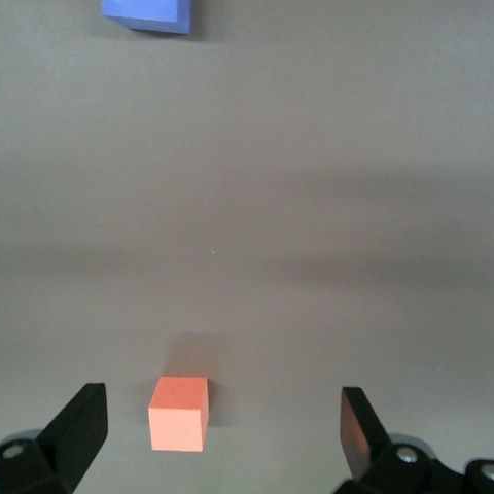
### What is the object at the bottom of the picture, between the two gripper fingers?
An orange block

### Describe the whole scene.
A plain grey surface holds an orange block near the bottom and a blue block partly cut off at the top edge. Two black gripper fingers reach in from the lower corners, with the orange block between them. The rest of the surface is mostly empty, with soft shadows across it.

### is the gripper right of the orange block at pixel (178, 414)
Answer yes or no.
yes

